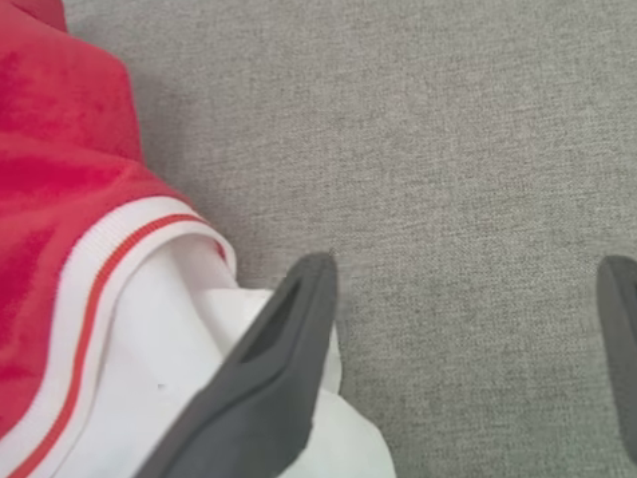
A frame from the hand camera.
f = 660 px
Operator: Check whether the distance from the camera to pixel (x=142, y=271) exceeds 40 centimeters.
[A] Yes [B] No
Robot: [B]
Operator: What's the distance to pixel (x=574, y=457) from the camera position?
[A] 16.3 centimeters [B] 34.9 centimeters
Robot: [A]
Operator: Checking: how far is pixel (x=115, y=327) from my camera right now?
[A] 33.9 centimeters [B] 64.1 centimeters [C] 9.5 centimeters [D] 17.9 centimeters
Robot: [D]
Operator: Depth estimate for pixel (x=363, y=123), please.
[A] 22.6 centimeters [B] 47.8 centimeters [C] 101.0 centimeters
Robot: [A]
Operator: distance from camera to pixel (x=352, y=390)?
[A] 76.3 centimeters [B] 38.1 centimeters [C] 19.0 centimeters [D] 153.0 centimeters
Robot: [C]
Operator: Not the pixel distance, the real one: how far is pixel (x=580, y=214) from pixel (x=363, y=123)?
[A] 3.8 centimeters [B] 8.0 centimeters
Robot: [B]
